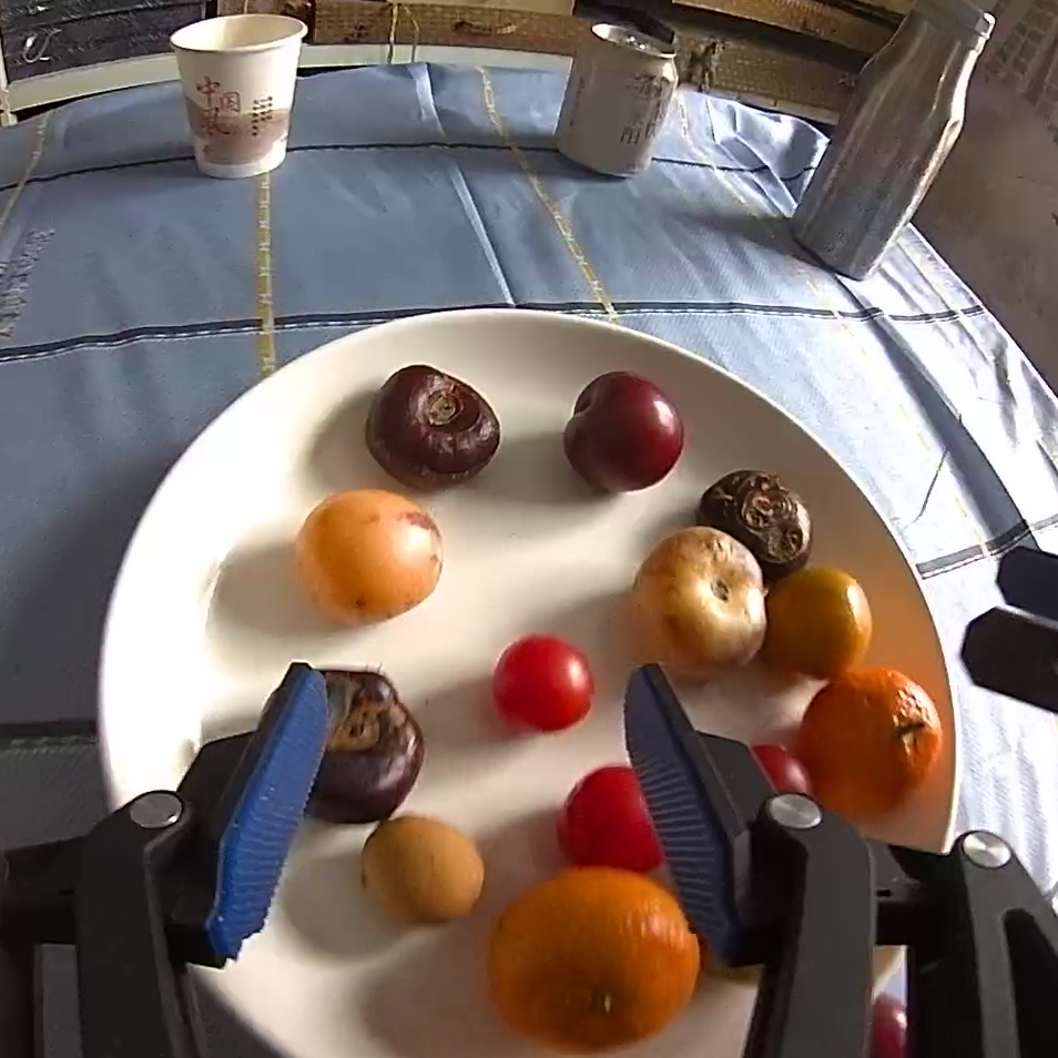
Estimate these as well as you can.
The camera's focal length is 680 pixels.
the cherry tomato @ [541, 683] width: 1.0 inches
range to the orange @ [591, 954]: 4.5 inches
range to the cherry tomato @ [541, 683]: 6.6 inches
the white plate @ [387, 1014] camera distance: 5.1 inches
